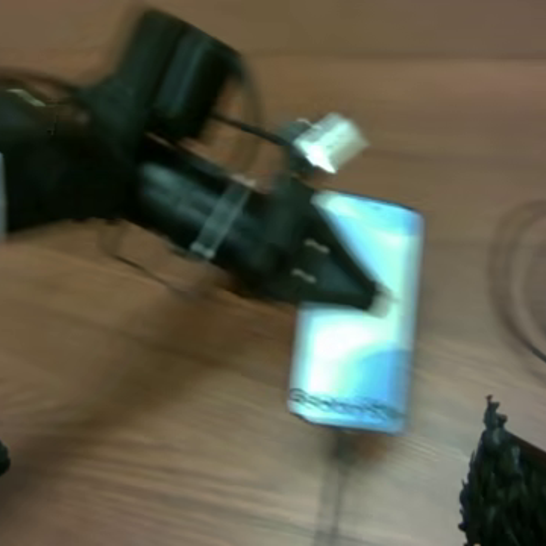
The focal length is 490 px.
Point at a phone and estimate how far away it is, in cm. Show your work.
Position in the image: (354, 343)
Edges: (345, 428), (372, 199)
Size in the image = sqrt((372 - 345)^2 + (428 - 199)^2) = 231 px
Real size: about 16.2 cm
Distance from the camera = focal length * real size / size in the image = 490 * 16.2 / 231 = 34.4 cm
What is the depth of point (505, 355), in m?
0.42
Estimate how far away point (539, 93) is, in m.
0.54
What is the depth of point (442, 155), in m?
0.53
